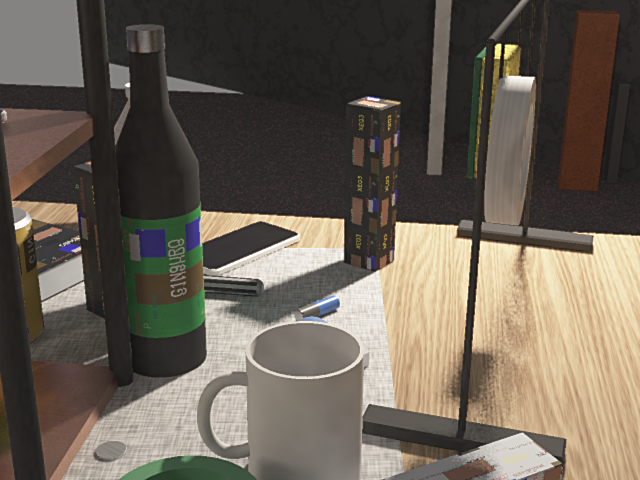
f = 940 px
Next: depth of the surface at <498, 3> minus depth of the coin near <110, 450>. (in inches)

Around 133.4 inches, I think.

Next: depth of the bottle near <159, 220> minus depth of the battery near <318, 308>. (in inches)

Around -6.3 inches, I think.

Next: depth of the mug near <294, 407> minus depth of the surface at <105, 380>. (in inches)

Around -6.4 inches, I think.

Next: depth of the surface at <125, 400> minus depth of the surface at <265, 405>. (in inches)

Around 5.9 inches, I think.

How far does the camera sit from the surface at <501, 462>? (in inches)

About 25.9 inches from the camera.

